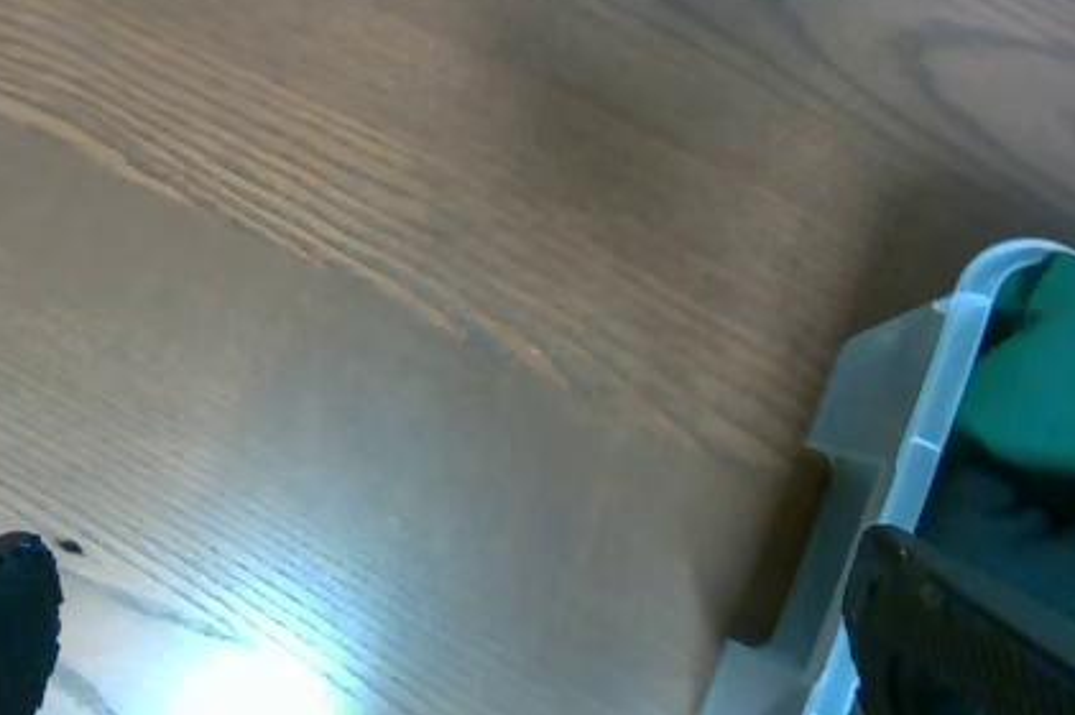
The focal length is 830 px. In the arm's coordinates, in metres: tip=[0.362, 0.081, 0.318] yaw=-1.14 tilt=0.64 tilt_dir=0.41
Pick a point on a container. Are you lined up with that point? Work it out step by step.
Container: pixel (897, 432)
Going straight down, the gripper lands at: (419, 467)
Gap right in the image ≈ 0.178 m
Gap up in the image ≈ 0.017 m
Image right, in the arm's axes = (cos(yaw), sin(yaw)) = (cos(-1.14), sin(-1.14)) = (0.418, -0.909)
Image up, in the arm's axes = (-sin(yaw), cos(yaw)) = (0.909, 0.418)
Move = gap right × image right + gap up × image up = 0.178 × (0.418, -0.909) + 0.017 × (0.909, 0.418) = (0.090, -0.155) m
Target = tip + move = (0.362, 0.081) + (0.090, -0.155) = (0.452, -0.074) m
Distance to move = √(0.090² + (-0.155)²) = 0.179 m
Lined up (within 0.02 m)? 0.179 ≥ 0.02, so no
